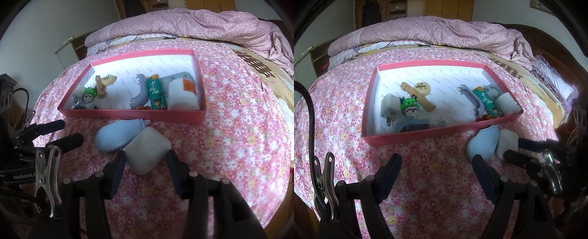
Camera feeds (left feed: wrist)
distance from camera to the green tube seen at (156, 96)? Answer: The green tube seen at (156, 96) is at a depth of 6.4 in.
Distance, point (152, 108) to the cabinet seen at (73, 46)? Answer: Straight-line distance, point (152, 108) to the cabinet seen at (73, 46): 61.5 in.
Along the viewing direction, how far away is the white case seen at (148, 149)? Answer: The white case seen at (148, 149) has a depth from the camera of 4.9 in.
